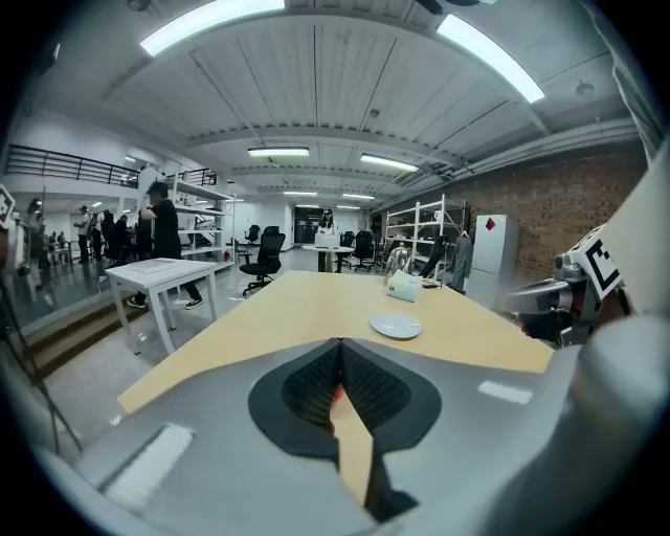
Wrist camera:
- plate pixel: column 396, row 327
